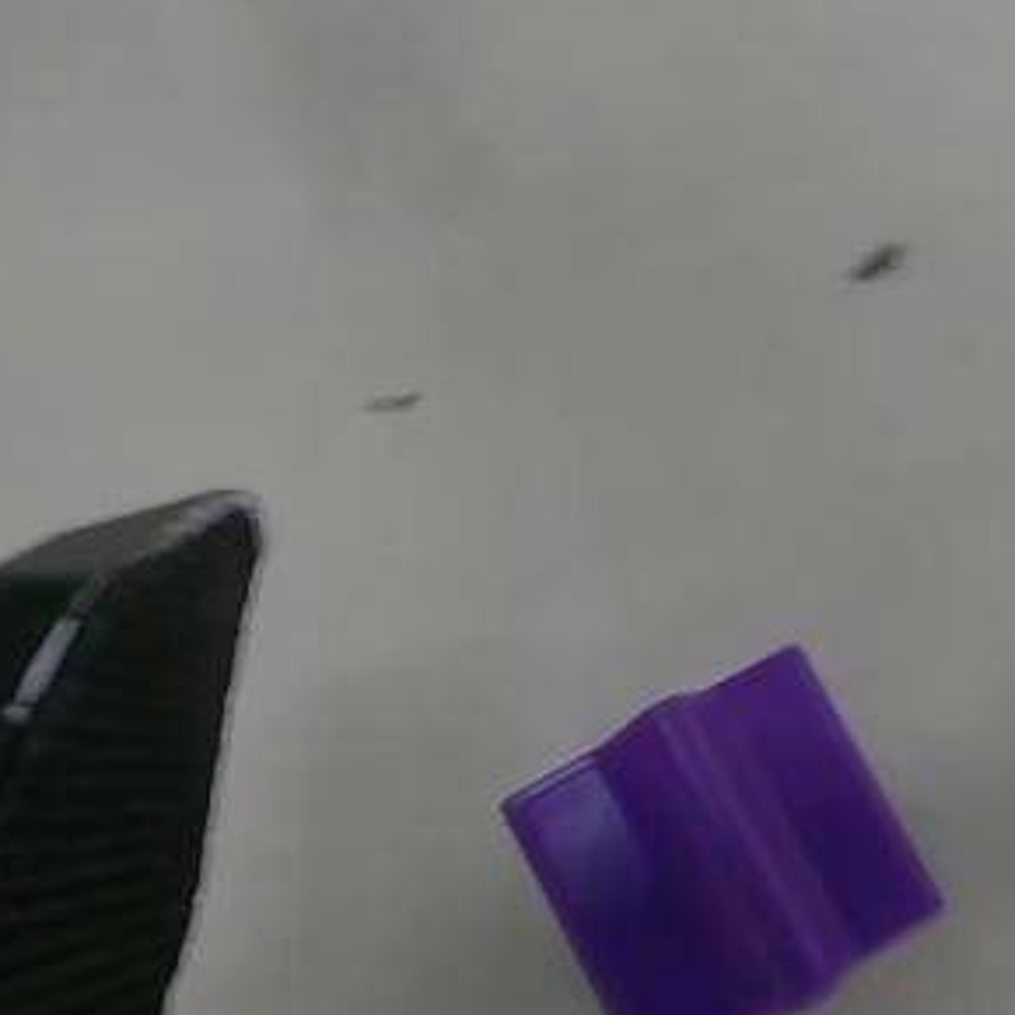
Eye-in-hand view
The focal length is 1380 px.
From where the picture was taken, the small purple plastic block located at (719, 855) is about 4 in away.
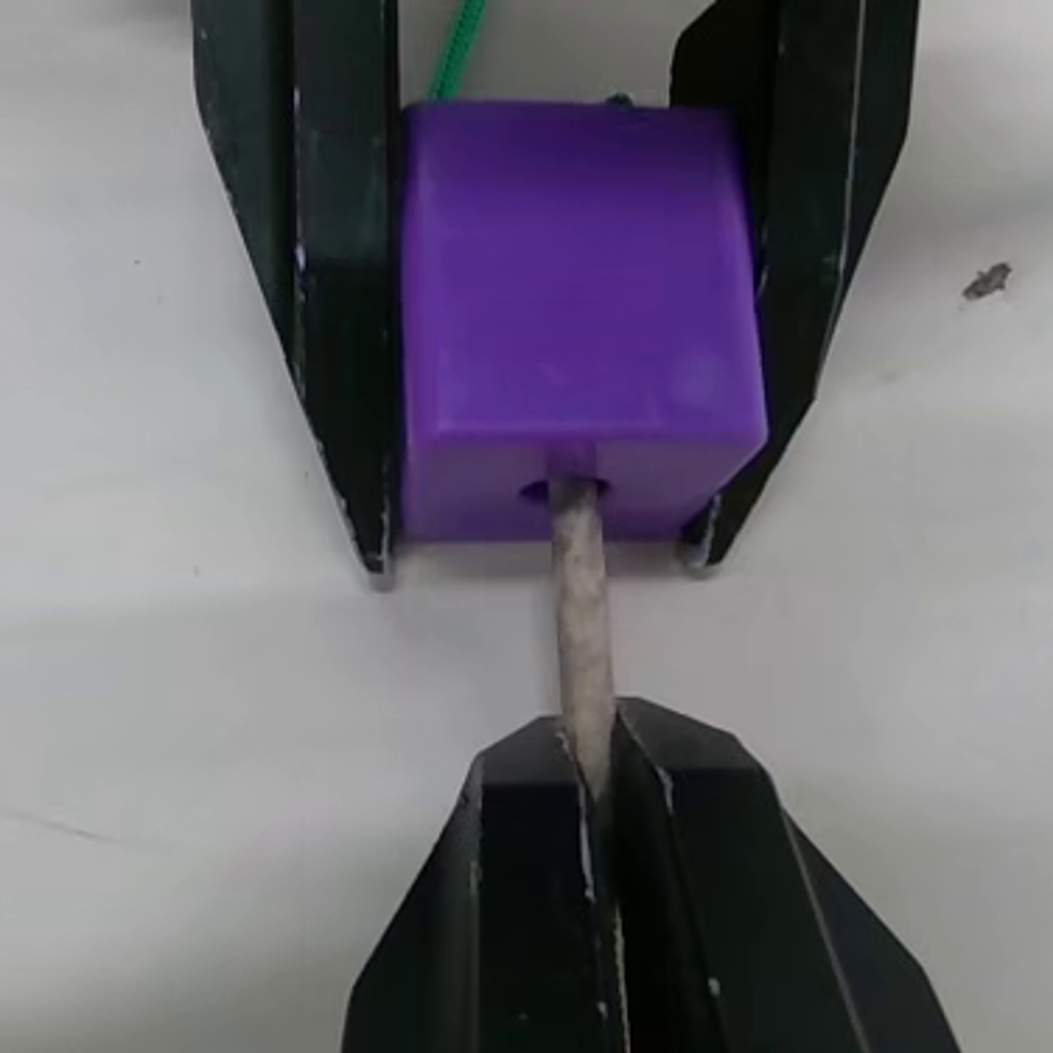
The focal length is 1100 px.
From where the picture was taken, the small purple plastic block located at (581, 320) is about 3 in away.
